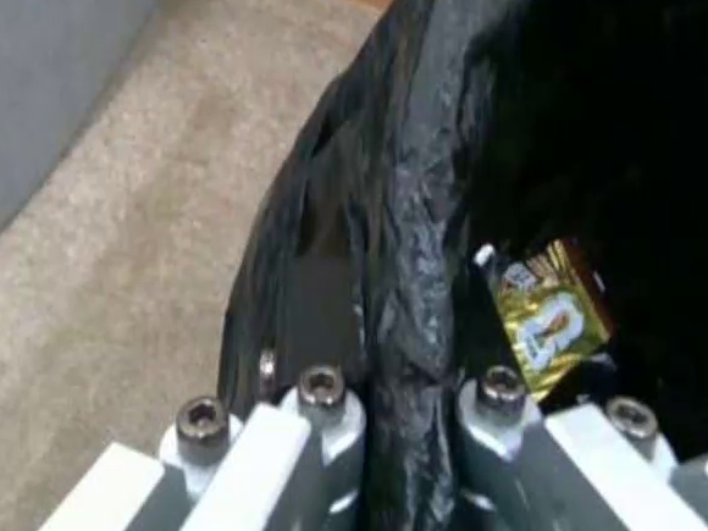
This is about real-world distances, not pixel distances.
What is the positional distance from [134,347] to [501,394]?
1.373 ft

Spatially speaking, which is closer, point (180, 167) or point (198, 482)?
point (198, 482)

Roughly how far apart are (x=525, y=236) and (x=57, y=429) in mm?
342

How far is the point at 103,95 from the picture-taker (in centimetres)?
59.0

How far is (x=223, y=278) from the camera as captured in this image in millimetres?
507

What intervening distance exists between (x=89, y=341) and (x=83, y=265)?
0.059 m

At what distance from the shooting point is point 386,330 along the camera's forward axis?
0.098 meters

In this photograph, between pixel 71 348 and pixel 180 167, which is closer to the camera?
pixel 71 348

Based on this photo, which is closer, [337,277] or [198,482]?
[198,482]

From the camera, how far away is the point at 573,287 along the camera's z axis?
0.943 feet

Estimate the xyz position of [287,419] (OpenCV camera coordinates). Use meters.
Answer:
(-0.010, 0.017, 0.087)

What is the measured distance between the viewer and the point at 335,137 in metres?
0.142

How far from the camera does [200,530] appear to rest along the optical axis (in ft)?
0.232

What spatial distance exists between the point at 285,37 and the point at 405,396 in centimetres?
63.1

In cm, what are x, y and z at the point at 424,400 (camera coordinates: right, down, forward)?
(1.1, 1.6, 9.4)

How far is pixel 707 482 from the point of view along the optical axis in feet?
0.262

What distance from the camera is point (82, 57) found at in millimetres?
521

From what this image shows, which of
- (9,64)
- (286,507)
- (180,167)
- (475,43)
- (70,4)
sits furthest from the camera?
(180,167)

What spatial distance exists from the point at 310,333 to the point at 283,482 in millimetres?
29

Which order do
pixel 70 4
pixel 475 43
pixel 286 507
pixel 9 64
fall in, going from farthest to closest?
pixel 70 4
pixel 9 64
pixel 475 43
pixel 286 507

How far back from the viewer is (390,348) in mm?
97

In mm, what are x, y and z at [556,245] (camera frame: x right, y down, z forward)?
(95, -7, 287)

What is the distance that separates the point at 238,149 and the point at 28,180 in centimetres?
19.1
